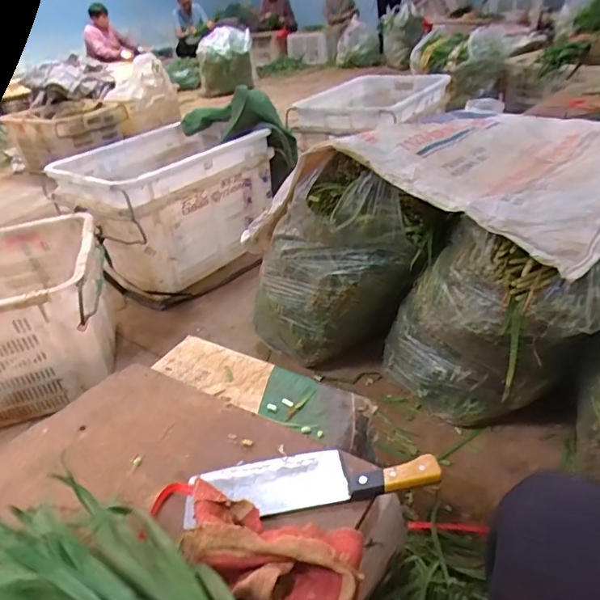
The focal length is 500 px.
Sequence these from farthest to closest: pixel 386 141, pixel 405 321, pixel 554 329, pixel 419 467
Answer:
pixel 405 321 → pixel 386 141 → pixel 554 329 → pixel 419 467

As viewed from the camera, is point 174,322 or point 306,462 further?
point 174,322

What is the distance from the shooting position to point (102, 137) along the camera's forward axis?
8.705 ft

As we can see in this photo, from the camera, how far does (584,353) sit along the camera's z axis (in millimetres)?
887

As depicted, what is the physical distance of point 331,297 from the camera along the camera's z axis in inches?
42.82

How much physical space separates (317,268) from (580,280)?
0.513 m

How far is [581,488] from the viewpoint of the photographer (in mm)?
434

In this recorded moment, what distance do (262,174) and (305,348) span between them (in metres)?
0.781

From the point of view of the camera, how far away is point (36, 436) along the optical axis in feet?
2.114

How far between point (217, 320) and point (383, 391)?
1.817 feet

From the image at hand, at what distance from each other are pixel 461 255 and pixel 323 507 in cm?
52.5

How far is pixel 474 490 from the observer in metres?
0.930

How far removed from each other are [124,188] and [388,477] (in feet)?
3.651

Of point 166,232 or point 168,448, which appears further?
point 166,232

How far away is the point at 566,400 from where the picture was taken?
101.3 centimetres

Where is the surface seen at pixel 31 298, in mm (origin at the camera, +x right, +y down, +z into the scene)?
(-547, -2, 1016)

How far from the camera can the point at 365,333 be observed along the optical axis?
1176 mm

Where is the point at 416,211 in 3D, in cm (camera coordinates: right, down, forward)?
(22.2, -17.0, 95.3)

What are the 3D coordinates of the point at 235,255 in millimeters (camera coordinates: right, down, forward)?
(-221, -155, 1714)

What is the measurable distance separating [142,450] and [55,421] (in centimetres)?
14.4

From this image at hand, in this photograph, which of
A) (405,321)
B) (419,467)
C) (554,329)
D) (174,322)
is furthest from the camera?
(174,322)

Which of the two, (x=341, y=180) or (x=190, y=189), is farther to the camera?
(x=190, y=189)

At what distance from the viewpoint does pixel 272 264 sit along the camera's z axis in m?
1.167
